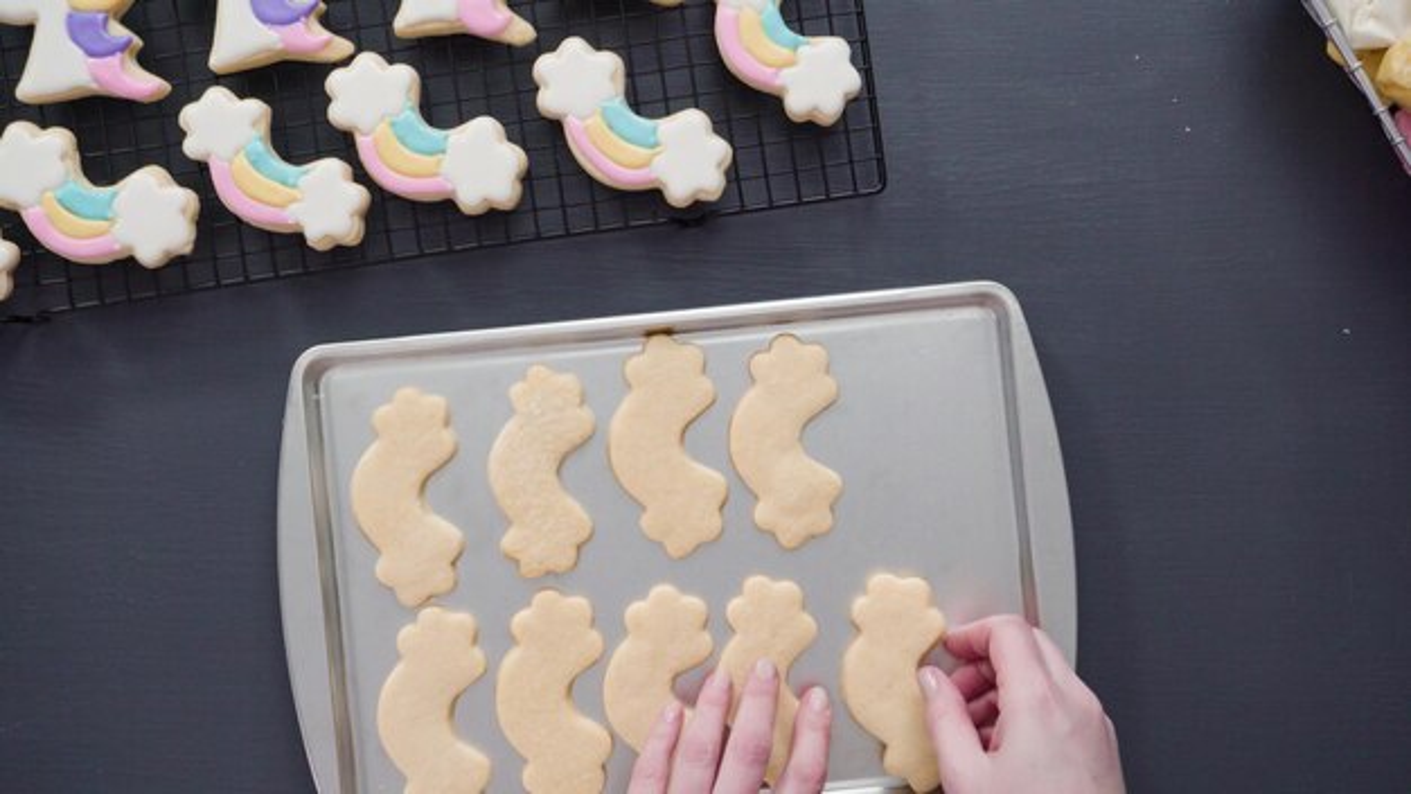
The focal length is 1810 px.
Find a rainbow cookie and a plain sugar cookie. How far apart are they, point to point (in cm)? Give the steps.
Rainbow cookie: at (422, 143), depth ≈ 80.5 cm
Plain sugar cookie: at (663, 445), depth ≈ 80.3 cm
Gap across the image ≈ 17.1 cm
Depth gap = 80.5 - 80.3 = 0.2 cm
Straight-line distance = √(gap across the image² + depth gap²) = √(17.1² + 0.2²) = 17.1 cm
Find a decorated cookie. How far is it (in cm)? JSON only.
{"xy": [627, 131], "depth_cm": 80.1}
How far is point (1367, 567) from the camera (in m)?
0.817
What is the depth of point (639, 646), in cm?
79.7
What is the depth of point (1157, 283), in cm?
82.1
